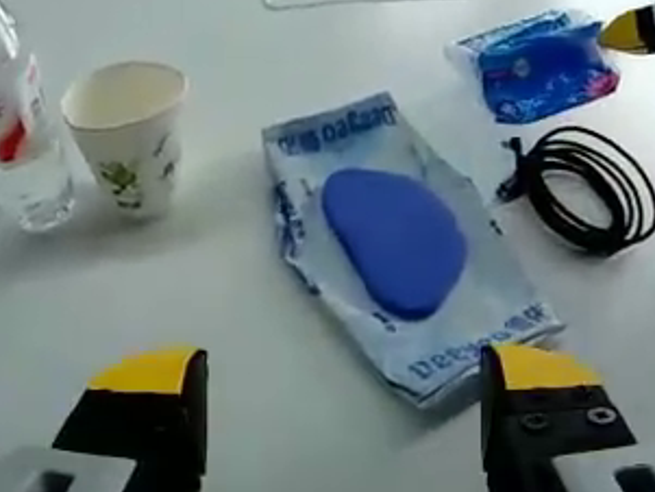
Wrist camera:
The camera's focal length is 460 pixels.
<question>Work out how far the point at (649, 214) is from the camera's viewpoint. Answer in m. No need to be exact. Tell me briefly.</question>
<answer>I'd estimate 0.31 metres.</answer>
<question>Pick the farther one: the point at (40, 125) or the red label at (1, 94). Tell me briefly.</question>
<answer>It's the point at (40, 125).</answer>
<question>Could you check if the round white table at (288, 351) is closer to the camera than 0.3 metres? True or false?</question>
<answer>true</answer>
<question>In terms of distance to the camera, which is greater: the point at (545, 412) or the point at (320, 216)? Tell me briefly.</question>
<answer>The point at (320, 216), I'd say.</answer>
